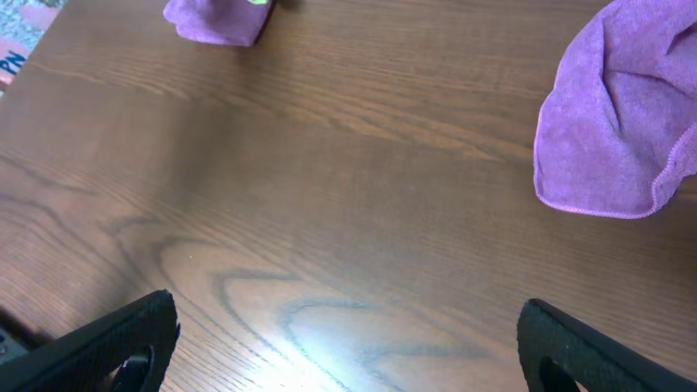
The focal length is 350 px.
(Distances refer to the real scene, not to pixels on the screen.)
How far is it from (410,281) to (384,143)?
0.156 meters

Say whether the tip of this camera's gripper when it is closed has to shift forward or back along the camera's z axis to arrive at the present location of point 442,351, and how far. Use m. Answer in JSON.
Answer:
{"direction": "forward", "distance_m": 0.222}

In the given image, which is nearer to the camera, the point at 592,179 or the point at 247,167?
the point at 592,179

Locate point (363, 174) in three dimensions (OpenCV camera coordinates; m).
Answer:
(0.020, -0.022, 0.400)

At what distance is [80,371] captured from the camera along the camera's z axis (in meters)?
0.063

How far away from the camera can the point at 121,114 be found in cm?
57.4

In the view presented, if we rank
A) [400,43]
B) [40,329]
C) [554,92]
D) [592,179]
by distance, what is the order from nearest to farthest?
[592,179] < [554,92] < [400,43] < [40,329]

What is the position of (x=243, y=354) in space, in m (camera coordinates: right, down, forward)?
(-0.108, 0.171, 0.375)

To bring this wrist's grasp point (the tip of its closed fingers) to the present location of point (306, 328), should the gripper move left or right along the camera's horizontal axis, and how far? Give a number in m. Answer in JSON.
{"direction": "left", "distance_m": 0.040}

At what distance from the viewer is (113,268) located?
1.544 ft

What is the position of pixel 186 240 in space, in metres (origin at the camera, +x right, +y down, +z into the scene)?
(-0.201, 0.058, 0.447)

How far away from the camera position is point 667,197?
0.294 meters

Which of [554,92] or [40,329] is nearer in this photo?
[554,92]

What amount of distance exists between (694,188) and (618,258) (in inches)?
3.44

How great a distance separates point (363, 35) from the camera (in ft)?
1.539

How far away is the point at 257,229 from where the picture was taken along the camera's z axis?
1.378 feet

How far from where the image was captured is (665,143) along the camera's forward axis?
31.0cm

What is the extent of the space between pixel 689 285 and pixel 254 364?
1.290 feet

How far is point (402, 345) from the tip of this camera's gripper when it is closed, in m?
0.262

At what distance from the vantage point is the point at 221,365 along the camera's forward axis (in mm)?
379

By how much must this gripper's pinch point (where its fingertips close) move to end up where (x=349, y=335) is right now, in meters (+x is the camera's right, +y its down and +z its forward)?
(0.004, 0.104, 0.252)

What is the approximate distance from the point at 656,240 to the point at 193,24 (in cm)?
62.1

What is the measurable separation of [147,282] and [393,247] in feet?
1.041

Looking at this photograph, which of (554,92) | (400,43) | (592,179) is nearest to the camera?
(592,179)

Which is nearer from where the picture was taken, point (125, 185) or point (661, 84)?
point (661, 84)

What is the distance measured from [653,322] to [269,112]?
17.75 inches

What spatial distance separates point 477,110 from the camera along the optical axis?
382 mm
